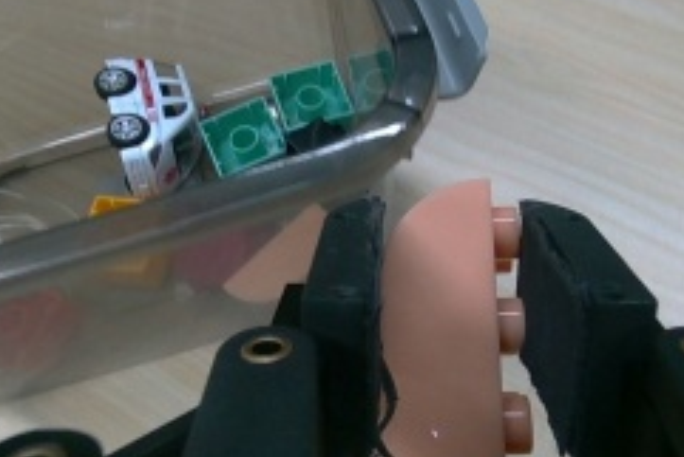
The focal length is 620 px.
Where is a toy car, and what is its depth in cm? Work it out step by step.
Pixel: (143, 89)
Endpoints: (107, 136), (194, 107)
Apparent size = √((194 - 107)² + (136 - 107)²) = 92 px
Physical size ≈ 3.8 cm
Distance from the camera = focal length × physical size / apparent size = 620 × 3.8 / 92 = 25.6 cm
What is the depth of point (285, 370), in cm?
6.7
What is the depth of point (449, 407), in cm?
8.7
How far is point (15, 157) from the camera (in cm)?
30.9
